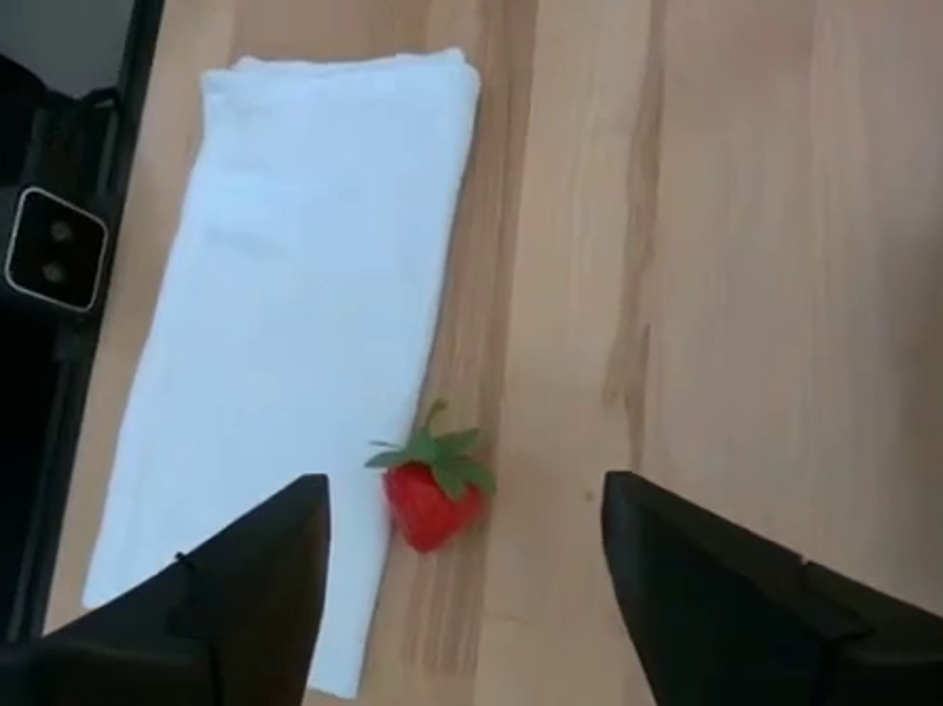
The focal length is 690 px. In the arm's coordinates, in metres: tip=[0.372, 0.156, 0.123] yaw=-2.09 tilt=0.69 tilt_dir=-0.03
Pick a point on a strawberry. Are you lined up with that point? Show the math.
Strawberry: at (430, 502)
Where the gripper would land if lowered straight down: (572, 524)
Offset right in the image ≈ -0.041 m
Offset up in the image ≈ 0.007 m
Image right, in the arm's axes = (cos(yaw), sin(yaw)) = (cos(-2.09), sin(-2.09)) = (-0.496, -0.868)
Image up, in the arm's axes = (-sin(yaw), cos(yaw)) = (0.868, -0.496)
Move = offset right × image right + offset up × image up = -0.041 × (-0.496, -0.868) + 0.007 × (0.868, -0.496) = (0.026, 0.032) m
Target = tip + move = (0.372, 0.156) + (0.026, 0.032) = (0.398, 0.188) m
Distance to move = √(0.026² + 0.032²) = 0.041 m
Lined up (within 0.02 m)? 0.041 ≥ 0.02, so no
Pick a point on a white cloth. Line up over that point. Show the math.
White cloth: at (273, 318)
Where the gripper would land if lowered straight down: (572, 524)
Offset right in the image ≈ -0.109 m
Offset up in the image ≈ 0.080 m
Image right, in the arm's axes = (cos(yaw), sin(yaw)) = (cos(-2.09), sin(-2.09)) = (-0.496, -0.868)
Image up, in the arm's axes = (-sin(yaw), cos(yaw)) = (0.868, -0.496)
Move = offset right × image right + offset up × image up = -0.109 × (-0.496, -0.868) + 0.080 × (0.868, -0.496) = (0.124, 0.055) m
Target = tip + move = (0.372, 0.156) + (0.124, 0.055) = (0.496, 0.211) m
Distance to move = √(0.124² + 0.055²) = 0.136 m
Lined up to begin with (within 0.02 m)? 0.136 ≥ 0.02, so no
